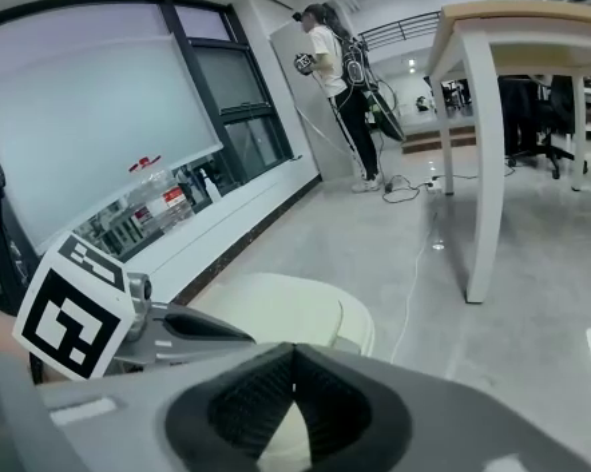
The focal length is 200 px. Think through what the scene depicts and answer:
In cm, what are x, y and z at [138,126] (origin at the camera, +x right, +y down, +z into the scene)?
(-111.7, -79.6, 113.5)

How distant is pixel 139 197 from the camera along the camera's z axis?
1198 millimetres

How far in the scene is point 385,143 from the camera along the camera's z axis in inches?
104.62

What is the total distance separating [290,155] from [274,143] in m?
0.244

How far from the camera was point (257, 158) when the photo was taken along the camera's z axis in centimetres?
212.6

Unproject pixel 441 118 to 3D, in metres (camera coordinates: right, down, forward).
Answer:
(0.811, -0.665, 0.896)

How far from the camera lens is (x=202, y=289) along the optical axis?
47.53 inches

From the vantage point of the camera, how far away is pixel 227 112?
171.0cm

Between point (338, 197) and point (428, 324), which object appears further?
point (338, 197)

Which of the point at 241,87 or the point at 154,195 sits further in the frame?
the point at 241,87

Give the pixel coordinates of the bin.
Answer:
(314, 302)

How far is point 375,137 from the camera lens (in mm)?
2660

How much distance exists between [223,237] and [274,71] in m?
1.912

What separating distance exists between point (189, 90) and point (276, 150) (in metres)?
1.182

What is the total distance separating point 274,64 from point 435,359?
2.678 m

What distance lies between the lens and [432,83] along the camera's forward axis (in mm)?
805

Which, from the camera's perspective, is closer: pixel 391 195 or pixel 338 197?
pixel 391 195

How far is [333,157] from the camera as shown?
2.143m
